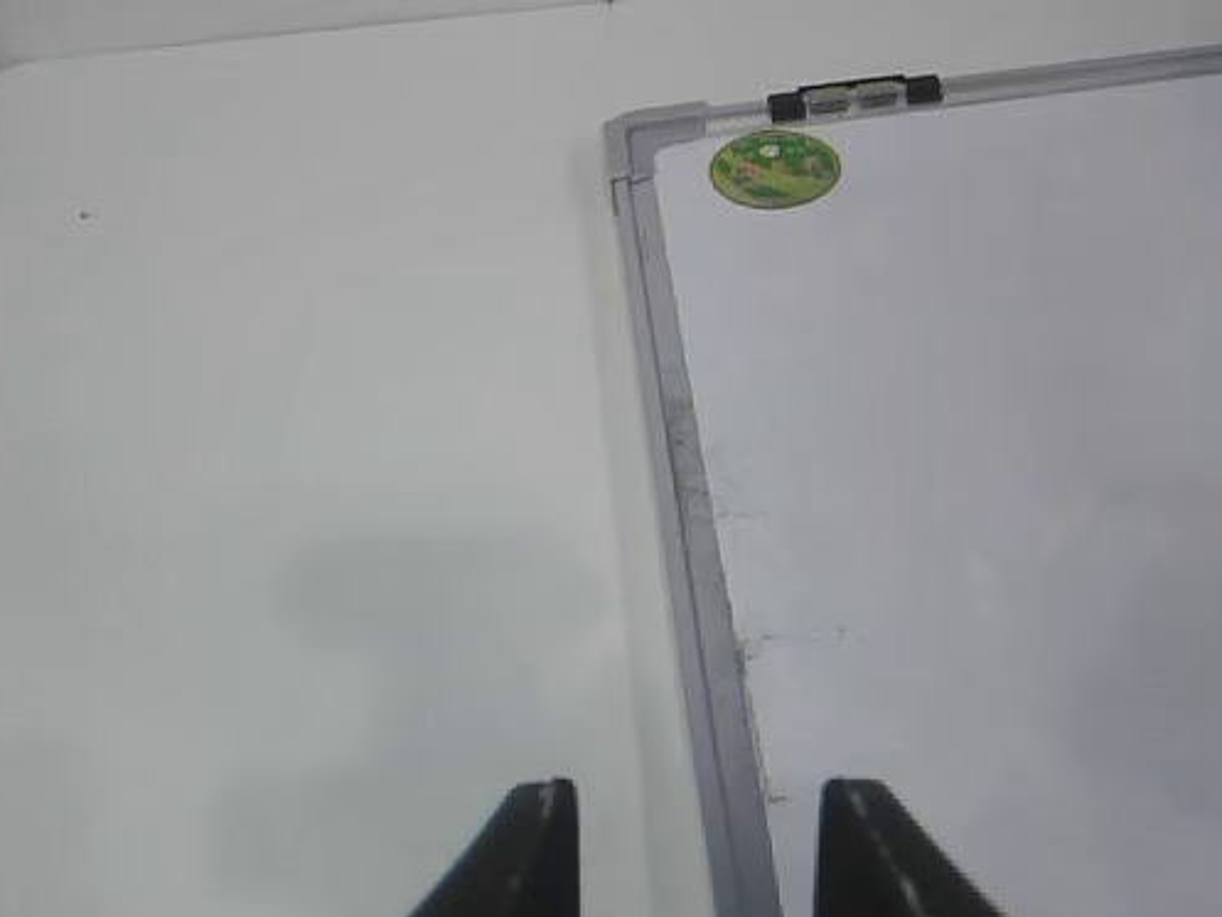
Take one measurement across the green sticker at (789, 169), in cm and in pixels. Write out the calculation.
Real span: about 5.6 cm
Endpoints: (709, 169), (842, 169)
Apparent span = 842 - 709 = 133 px
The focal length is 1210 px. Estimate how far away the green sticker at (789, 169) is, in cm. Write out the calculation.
Distance from the camera = focal length * real span / apparent span = 1210 * 5.6 / 133 = 50.9 cm
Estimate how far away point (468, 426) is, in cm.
43.2
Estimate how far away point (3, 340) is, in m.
0.474
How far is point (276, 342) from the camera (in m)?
0.464
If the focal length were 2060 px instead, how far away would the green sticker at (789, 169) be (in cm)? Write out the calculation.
Distance from the camera = focal length * real span / apparent span = 2060 * 5.6 / 133 = 86.7 cm
